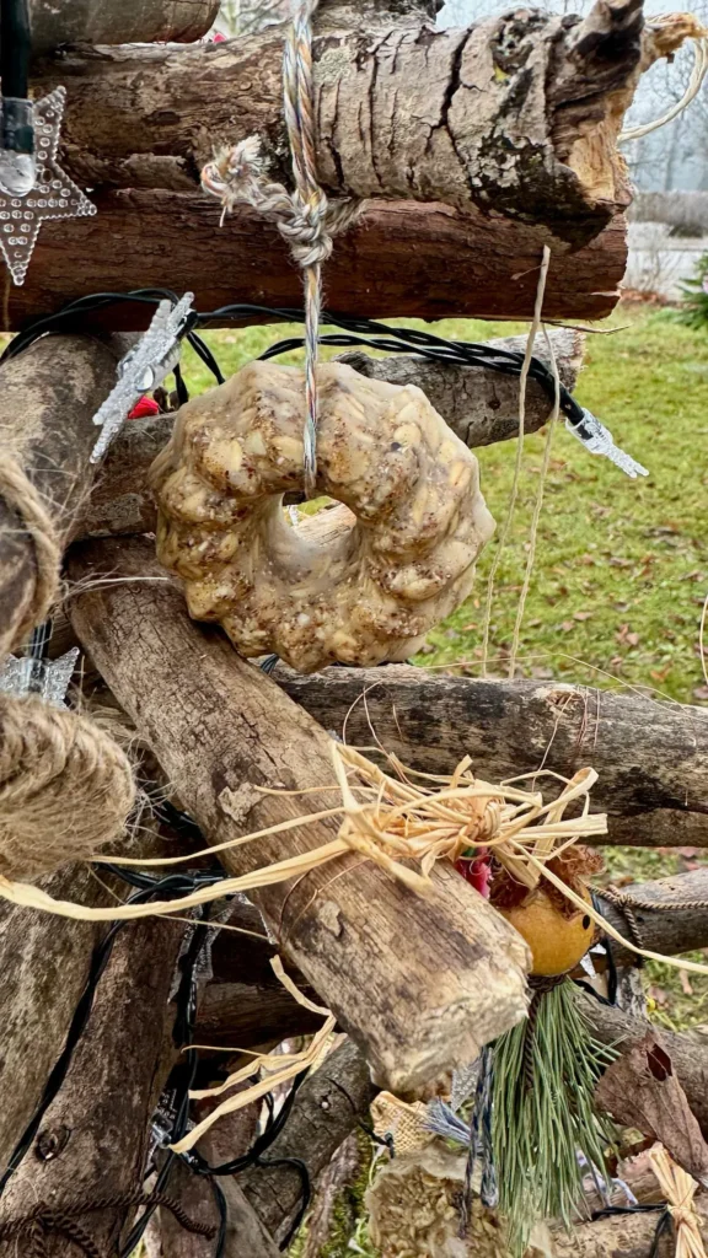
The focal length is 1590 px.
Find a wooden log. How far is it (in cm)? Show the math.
Pixel: (334, 907)
Edges: (78, 553), (473, 1054)
Apparent span = √((473 - 78)² + (1054 - 553)²) = 638 px
Actual span ≈ 17.0 cm
Distance from the camera = focal length × actual span / apparent span = 1590 × 17.0 / 638 = 42.4 cm
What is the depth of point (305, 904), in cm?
41.1
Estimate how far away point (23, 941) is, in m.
0.539
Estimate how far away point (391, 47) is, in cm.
41.7
